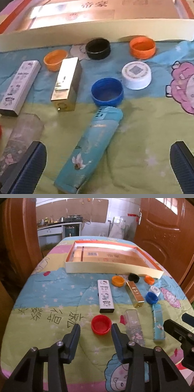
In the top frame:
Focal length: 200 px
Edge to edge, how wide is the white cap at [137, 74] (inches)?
1.1 in.

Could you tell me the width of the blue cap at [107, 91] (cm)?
3.1 cm.

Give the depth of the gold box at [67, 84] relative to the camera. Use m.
0.187 m.

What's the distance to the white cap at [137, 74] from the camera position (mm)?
191 mm.

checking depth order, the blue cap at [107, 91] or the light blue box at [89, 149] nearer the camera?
The light blue box.

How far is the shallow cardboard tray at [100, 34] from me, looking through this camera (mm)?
244 mm.

